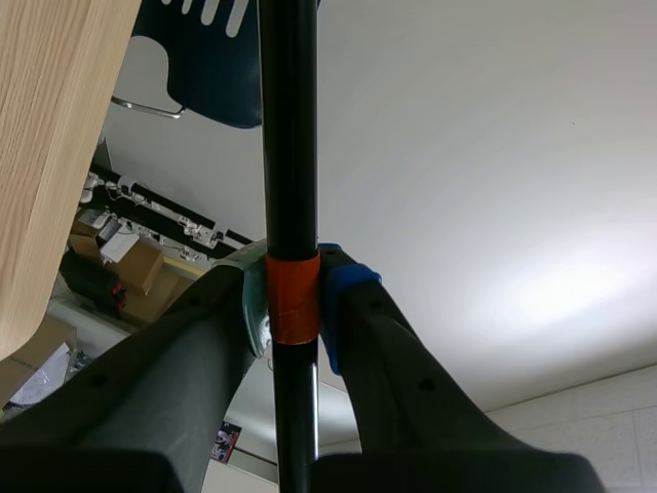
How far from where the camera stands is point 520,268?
1414 mm

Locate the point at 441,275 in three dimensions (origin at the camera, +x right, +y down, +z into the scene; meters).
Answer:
(0.420, 0.124, 1.584)

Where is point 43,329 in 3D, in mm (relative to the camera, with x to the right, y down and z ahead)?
(-1309, 381, 1779)

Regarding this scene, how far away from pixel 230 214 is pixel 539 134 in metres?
1.201

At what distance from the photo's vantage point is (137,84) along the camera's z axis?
1339 millimetres

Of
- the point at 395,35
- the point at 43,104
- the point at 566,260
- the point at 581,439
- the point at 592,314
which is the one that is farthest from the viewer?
the point at 581,439

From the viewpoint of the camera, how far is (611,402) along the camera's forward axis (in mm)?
1602

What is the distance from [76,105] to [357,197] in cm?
108.5

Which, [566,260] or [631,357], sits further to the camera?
[631,357]

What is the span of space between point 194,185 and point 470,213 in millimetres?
1091

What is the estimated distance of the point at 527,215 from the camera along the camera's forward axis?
1.237 meters

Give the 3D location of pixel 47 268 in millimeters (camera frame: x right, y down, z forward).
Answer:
(-344, 29, 474)

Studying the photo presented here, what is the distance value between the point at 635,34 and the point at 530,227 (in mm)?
588

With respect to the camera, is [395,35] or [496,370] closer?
[395,35]

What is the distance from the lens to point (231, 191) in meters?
1.599

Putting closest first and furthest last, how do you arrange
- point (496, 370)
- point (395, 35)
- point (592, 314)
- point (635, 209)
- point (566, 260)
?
point (395, 35) → point (635, 209) → point (566, 260) → point (592, 314) → point (496, 370)

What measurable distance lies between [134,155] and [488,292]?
1536 millimetres

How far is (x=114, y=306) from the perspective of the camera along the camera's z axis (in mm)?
2095

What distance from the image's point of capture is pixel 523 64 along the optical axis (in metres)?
0.933

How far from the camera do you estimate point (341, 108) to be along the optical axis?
3.861 ft

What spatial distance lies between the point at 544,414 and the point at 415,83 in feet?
5.629

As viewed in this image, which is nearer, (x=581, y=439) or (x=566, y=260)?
(x=566, y=260)

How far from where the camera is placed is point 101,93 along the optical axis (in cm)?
42.2
